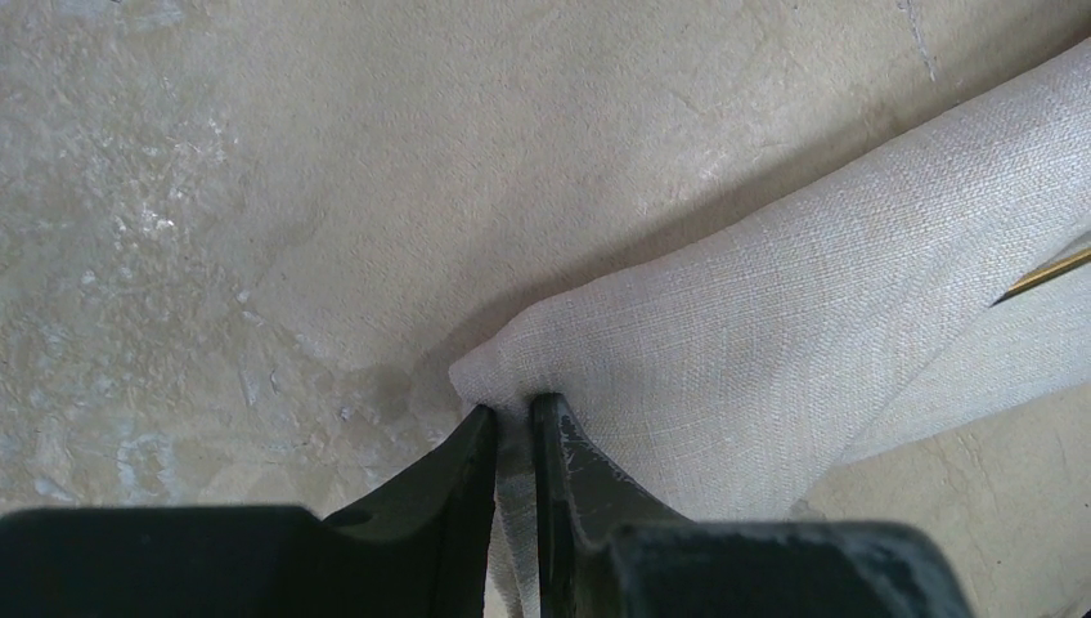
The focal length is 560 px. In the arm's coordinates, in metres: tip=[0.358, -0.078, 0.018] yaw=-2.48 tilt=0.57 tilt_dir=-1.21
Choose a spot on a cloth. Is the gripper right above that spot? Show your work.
Cloth: at (744, 359)
Spot straight below the gripper: (524, 407)
Gap right in the picture: about 0.057 m
Gap up in the picture: about 0.014 m
Picture right, in the arm's axes = (cos(yaw), sin(yaw)) = (cos(-2.48), sin(-2.48)) = (-0.789, -0.614)
Picture up, in the arm's axes = (-sin(yaw), cos(yaw)) = (0.614, -0.789)
Move = gap right * picture right + gap up * picture up = 0.057 * (-0.789, -0.614) + 0.014 * (0.614, -0.789) = (-0.036, -0.046) m
Goal = tip + move = (0.358, -0.078) + (-0.036, -0.046) = (0.322, -0.124) m
Length of the move = sqrt((-0.036)^2 + (-0.046)^2) = 0.058 m
Lined up (within 0.02 m)? 0.058 >= 0.02, so no
